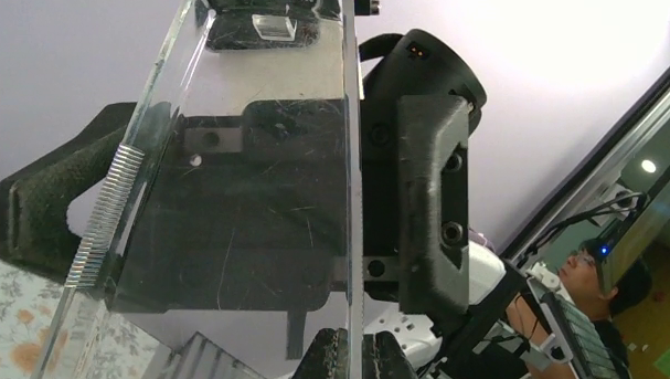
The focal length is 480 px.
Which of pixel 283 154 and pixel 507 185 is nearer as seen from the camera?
pixel 283 154

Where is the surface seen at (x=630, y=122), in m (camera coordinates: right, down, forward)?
(0.427, -0.097, 0.673)

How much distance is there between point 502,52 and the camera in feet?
2.18

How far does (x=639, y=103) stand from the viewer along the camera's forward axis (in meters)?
0.69

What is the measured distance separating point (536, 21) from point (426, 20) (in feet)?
0.52

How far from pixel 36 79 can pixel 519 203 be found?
0.70 meters

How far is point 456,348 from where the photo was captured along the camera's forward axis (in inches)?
19.36

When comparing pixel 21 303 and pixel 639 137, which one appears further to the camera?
pixel 639 137

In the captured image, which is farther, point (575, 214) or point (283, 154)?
point (575, 214)

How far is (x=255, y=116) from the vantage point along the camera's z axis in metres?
0.16

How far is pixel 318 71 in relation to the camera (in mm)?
162

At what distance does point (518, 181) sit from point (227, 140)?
63.5cm

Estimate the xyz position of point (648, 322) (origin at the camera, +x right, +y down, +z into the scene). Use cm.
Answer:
(245.3, 103.6, 365.7)

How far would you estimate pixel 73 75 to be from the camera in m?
0.64

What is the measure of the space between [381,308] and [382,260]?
35.7cm

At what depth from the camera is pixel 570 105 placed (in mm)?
684

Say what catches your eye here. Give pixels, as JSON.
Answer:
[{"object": "clear cover", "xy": [243, 139]}]

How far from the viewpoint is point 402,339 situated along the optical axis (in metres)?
0.49
